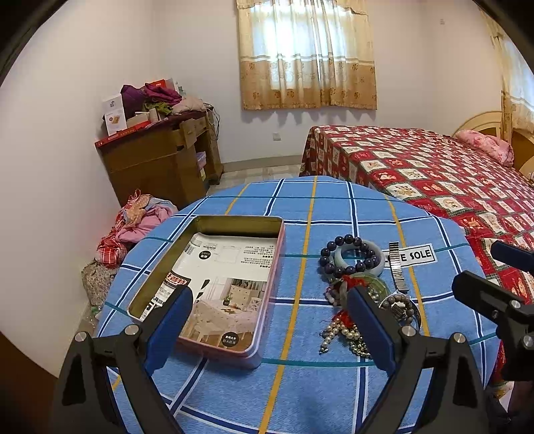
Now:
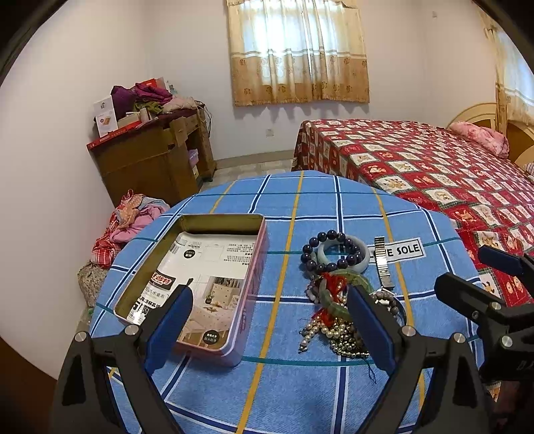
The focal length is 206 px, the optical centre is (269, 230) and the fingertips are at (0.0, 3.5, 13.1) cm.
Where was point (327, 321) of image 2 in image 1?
[348, 323]
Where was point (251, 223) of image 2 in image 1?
[268, 226]
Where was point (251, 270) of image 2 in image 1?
[273, 272]
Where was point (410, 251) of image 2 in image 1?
[422, 256]
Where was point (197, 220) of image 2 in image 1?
[213, 221]
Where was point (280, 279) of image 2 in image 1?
[299, 282]
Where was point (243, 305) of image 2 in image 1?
[266, 307]
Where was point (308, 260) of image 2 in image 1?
[327, 263]
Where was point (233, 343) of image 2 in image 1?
[257, 346]
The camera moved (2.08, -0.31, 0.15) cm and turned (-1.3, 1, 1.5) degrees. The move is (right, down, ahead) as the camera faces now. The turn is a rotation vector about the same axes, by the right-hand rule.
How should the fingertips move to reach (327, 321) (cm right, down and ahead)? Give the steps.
Same point in image 1: (348, 323)
Lens distortion: too large to triangulate
Estimated depth ≈ 18.4 cm
Right of the camera ≈ 5.8 cm
Down from the camera ≈ 9.1 cm
From the fingertips = (right, down, depth) - fingertips = (5.8, 9.1, 18.4) - (0.0, 3.5, 13.1) = (5.8, 5.6, 5.3) cm
Between the fingers? no
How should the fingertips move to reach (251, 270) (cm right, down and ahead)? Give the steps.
Same point in image 1: (273, 272)
Lens distortion: small
Corrected for the turn = (273, 272) rotated by (1.3, -1, -1.5) degrees = (270, 267)
Parallax in x = 270 - 251 = 19 px
Pixels from centre = 270 - 269 = 1 px
Depth = (focal length × move right - pixels from centre × move ahead) / parallax = (206 × 2.08 - 1 × 0.15) / 19 = (428.48 - 0.15) / 19 = 428.33 / 19 = 22.5 cm
Right of the camera = (x - centre x) × depth / focal length = (251 - 269) × 22.5 / 206 = -2.0 cm
Down from the camera = (y - centre y) × depth / focal length = (270 - 230) × 22.5 / 206 = 4.4 cm
From the fingertips = (right, down, depth) - fingertips = (-2.0, 4.4, 22.5) - (0.0, 3.5, 13.1) = (-2.0, 0.9, 9.4) cm
Between the fingers? no
